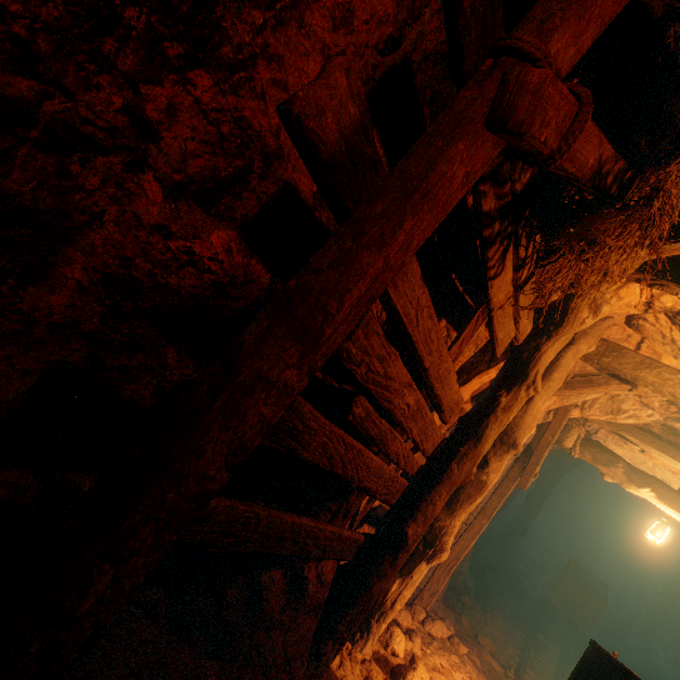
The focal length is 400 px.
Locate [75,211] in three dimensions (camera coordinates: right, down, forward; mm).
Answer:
(-772, -372, 1234)

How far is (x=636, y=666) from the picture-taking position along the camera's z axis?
31.5ft

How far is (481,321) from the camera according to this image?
2882mm

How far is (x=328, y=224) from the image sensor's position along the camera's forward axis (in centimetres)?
181

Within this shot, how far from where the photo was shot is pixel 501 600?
374 inches

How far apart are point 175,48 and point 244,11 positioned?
0.26m

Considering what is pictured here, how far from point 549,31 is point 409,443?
330 cm

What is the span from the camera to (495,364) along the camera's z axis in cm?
384

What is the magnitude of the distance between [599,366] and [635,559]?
45.8 ft

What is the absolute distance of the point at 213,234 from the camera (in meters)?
1.50

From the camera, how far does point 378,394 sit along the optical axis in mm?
2152

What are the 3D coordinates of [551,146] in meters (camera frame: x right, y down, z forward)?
(0.75, -0.68, 1.42)

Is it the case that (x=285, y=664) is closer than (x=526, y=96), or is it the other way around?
(x=526, y=96)

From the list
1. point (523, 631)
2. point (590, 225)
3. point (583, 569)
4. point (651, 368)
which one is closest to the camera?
point (590, 225)

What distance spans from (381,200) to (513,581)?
40.8 feet

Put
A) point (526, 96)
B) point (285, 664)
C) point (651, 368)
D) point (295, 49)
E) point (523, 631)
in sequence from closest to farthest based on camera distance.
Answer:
point (526, 96)
point (295, 49)
point (285, 664)
point (651, 368)
point (523, 631)

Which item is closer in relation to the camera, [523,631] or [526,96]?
[526,96]

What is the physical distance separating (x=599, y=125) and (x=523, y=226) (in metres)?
0.63

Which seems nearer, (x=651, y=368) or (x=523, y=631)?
(x=651, y=368)

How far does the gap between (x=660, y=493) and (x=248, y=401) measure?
703 cm

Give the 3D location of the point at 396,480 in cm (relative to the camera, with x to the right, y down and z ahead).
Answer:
(44, 108, 300)

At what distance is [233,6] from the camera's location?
1293 mm

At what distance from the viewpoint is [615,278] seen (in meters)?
2.47
